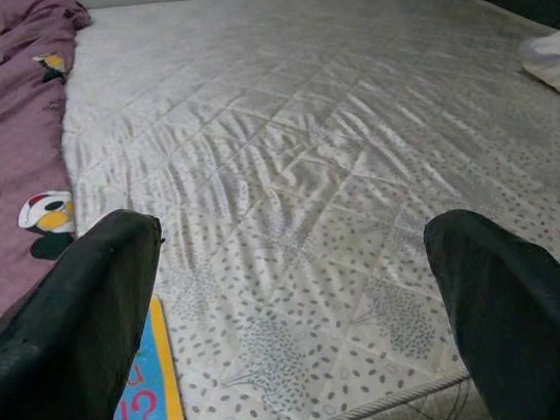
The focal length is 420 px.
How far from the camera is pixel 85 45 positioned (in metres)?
1.006

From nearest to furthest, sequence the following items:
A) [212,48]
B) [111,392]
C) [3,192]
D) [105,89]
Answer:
[111,392], [3,192], [105,89], [212,48]

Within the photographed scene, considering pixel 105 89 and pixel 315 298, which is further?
pixel 105 89

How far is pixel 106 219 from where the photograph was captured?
86 mm

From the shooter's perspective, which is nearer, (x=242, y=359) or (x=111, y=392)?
(x=111, y=392)

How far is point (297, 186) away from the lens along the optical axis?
2.091 feet

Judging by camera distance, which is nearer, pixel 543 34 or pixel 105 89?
pixel 105 89

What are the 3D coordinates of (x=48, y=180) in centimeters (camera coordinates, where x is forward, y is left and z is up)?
(60.7, 34.5, 4.3)

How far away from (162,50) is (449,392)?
3.023ft

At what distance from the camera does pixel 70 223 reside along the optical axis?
0.557 m

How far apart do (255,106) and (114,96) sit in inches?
11.38

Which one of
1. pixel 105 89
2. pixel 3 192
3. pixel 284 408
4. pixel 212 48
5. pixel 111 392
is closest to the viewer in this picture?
pixel 111 392

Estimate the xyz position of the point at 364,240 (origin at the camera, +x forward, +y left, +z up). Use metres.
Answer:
(0.561, -0.112, -0.040)

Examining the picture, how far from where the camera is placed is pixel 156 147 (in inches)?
27.74

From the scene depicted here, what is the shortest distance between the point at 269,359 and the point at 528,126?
658 mm

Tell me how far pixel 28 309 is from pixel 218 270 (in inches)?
18.33

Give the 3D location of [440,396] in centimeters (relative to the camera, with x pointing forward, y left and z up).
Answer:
(41.8, -15.6, -18.2)

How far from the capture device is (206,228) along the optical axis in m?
0.569

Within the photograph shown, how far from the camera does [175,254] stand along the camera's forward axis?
537 mm

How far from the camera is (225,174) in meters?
0.654

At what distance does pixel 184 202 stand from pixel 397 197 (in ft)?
1.028

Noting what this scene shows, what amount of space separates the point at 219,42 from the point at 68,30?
14.82 inches

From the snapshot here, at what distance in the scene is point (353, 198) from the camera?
620mm
